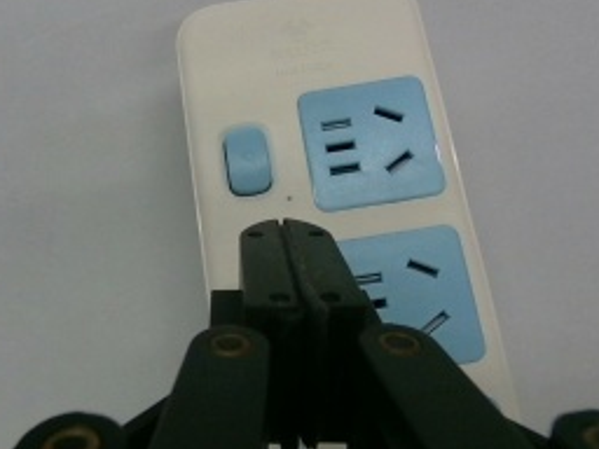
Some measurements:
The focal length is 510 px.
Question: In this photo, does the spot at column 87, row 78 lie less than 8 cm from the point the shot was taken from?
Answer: No.

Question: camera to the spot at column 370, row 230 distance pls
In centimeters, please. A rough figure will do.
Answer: Around 13 cm.

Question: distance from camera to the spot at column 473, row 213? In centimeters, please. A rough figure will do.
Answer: Around 17 cm.

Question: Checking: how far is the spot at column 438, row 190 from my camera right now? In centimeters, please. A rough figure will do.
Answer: Around 14 cm.

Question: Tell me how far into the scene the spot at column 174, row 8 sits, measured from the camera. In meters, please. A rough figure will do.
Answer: Around 0.18 m.

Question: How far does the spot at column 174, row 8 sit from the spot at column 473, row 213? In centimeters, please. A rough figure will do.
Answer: Around 12 cm.

